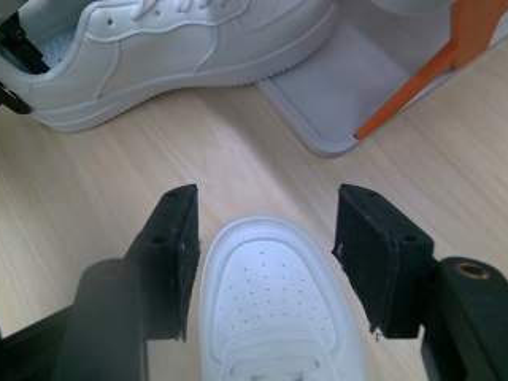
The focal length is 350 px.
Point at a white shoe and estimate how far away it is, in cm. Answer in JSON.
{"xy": [277, 329], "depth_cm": 19.5}
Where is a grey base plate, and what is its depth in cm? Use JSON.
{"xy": [330, 92], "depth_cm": 30.3}
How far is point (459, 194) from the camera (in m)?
0.275
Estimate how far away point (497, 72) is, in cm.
30.2
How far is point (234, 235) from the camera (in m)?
0.225
